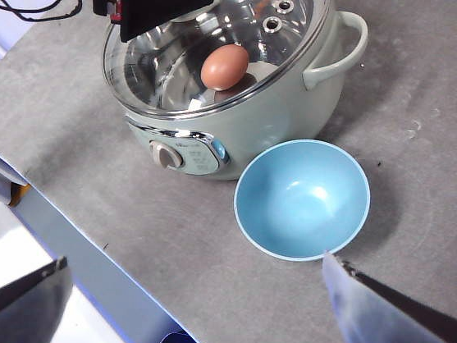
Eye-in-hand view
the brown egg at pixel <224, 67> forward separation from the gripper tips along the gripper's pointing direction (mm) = 313
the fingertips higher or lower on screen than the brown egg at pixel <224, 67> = lower
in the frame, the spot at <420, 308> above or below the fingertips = below
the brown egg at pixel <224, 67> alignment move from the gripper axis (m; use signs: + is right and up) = [0.026, 0.057]
